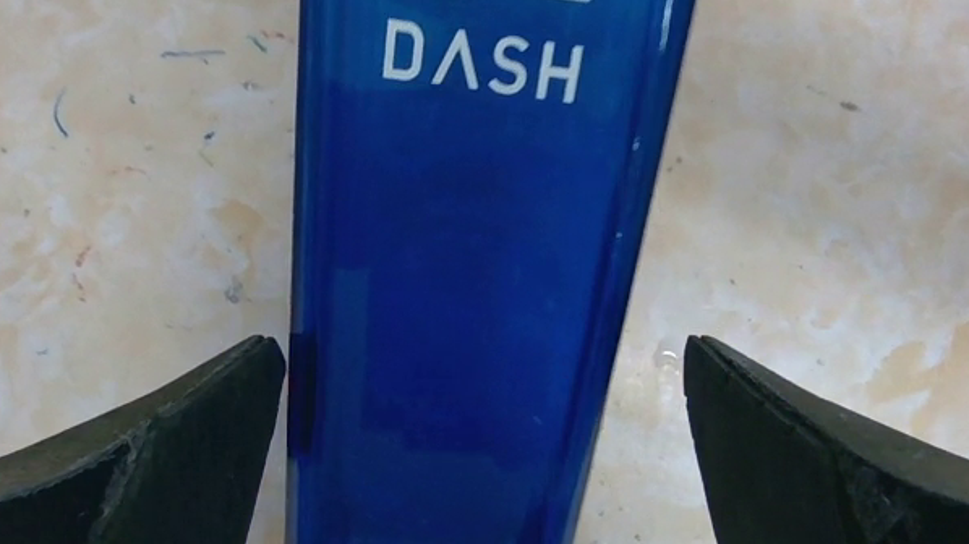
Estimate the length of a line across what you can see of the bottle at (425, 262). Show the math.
True span ~ 5.8 cm
Edges: (293, 258), (634, 270)
Span in pixels = sqrt((634 - 293)**2 + (270 - 258)**2) = 341 px
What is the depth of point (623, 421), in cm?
23.2
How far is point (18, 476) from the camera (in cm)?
7.7
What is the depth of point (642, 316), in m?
0.244
